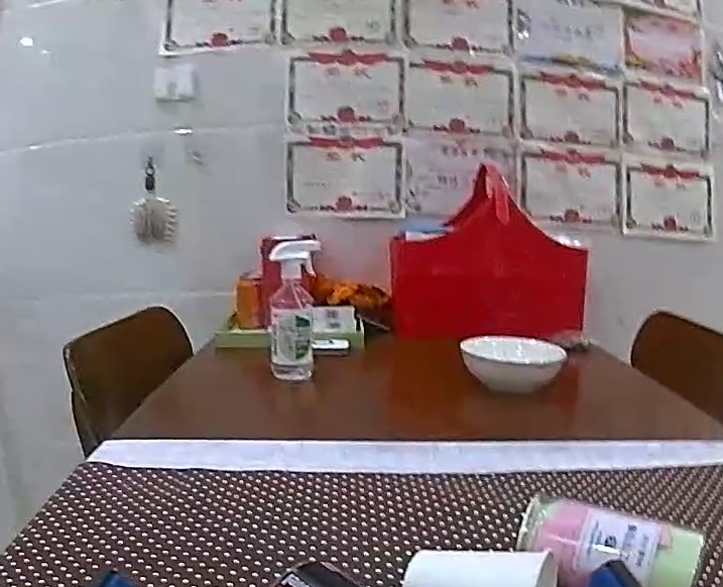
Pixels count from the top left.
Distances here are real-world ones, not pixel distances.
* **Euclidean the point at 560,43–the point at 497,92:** 0.22 meters
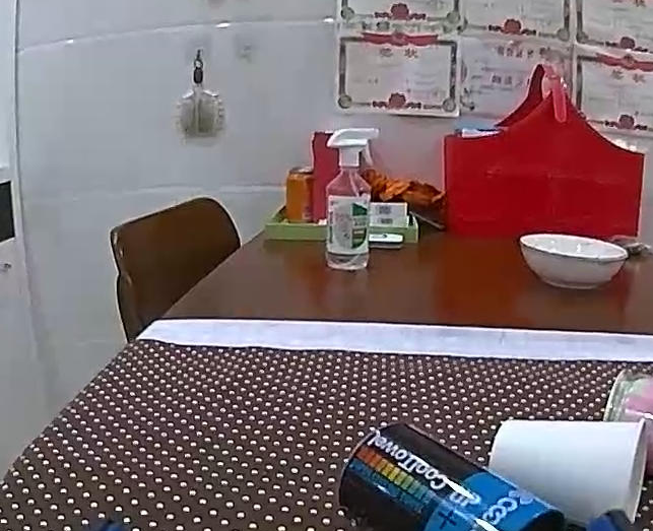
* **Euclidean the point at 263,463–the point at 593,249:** 0.75 meters
